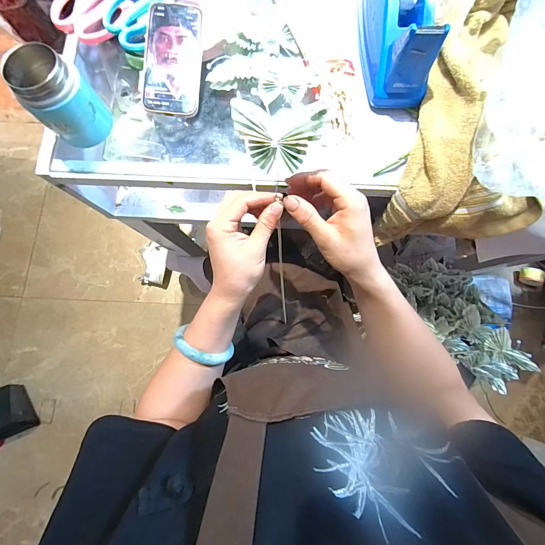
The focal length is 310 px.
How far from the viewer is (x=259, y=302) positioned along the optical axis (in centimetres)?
56.8

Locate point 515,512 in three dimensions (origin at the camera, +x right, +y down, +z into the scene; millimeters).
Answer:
(163, 159, 219)

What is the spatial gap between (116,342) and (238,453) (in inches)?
40.82

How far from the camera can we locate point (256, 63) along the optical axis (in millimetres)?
387

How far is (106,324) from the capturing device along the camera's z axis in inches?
43.84

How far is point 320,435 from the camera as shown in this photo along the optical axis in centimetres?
26.5

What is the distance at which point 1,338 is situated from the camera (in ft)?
3.618

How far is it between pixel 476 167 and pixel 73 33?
1.875 feet

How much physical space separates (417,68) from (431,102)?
4.8 cm

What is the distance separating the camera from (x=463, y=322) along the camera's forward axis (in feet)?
2.206

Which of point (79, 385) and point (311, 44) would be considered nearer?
point (311, 44)

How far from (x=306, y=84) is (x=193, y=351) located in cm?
35.9

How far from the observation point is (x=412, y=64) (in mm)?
339

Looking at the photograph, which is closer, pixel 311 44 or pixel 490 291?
pixel 311 44

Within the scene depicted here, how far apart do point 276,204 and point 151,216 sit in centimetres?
34.2

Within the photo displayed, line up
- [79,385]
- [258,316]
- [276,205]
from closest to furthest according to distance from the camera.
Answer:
[276,205] → [258,316] → [79,385]

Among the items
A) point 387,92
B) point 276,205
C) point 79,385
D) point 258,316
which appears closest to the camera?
point 276,205

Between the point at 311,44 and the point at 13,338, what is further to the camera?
the point at 13,338

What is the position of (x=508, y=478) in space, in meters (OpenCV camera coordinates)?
(0.176, 0.152, 0.242)

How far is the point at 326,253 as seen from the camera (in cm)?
30.0

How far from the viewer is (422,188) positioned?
378 millimetres

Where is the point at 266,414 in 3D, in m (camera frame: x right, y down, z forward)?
(-0.004, 0.112, 0.257)

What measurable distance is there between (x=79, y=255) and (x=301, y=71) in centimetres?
109.5
